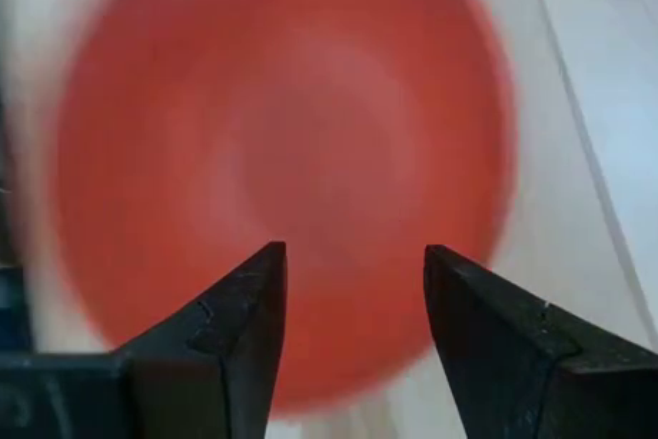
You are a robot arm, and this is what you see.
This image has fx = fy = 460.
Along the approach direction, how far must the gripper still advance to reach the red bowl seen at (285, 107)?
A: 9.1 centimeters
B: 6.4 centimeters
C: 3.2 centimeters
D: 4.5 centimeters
A: 9.1 centimeters
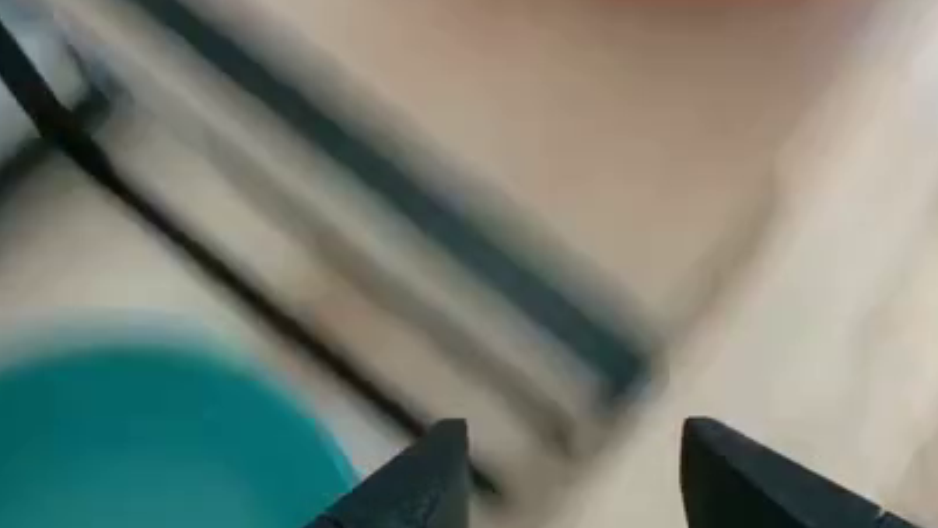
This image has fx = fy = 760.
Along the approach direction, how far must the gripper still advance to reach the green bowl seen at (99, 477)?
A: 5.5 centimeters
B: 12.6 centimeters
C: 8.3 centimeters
B: 12.6 centimeters
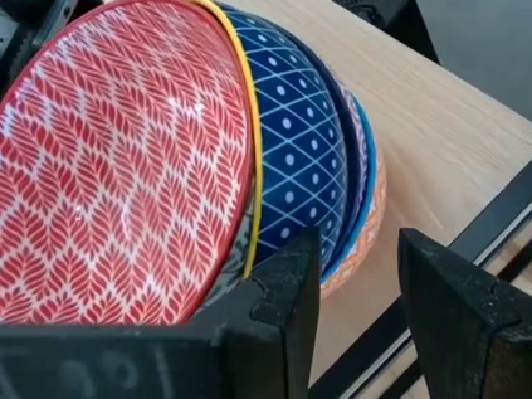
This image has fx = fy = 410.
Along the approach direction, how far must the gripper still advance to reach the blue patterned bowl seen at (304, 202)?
0.6 centimeters
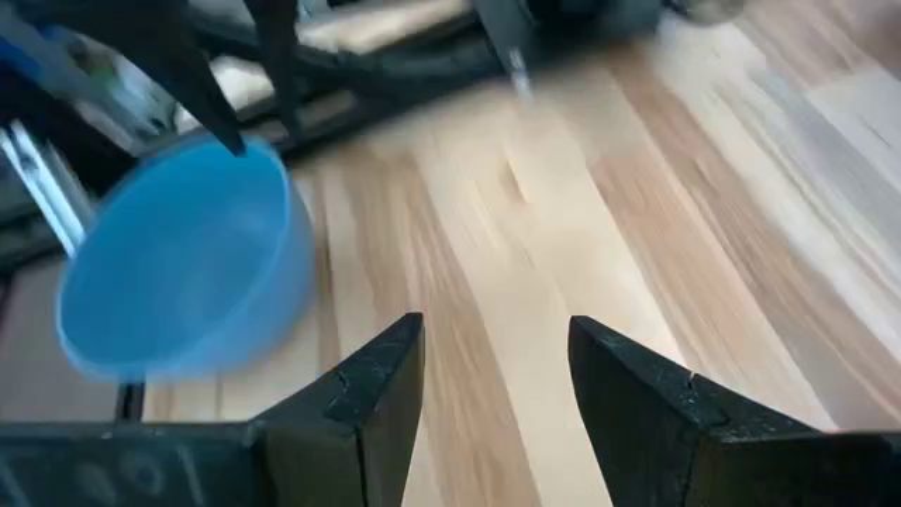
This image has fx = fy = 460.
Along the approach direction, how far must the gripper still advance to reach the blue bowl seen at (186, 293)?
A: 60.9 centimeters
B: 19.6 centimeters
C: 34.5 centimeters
B: 19.6 centimeters
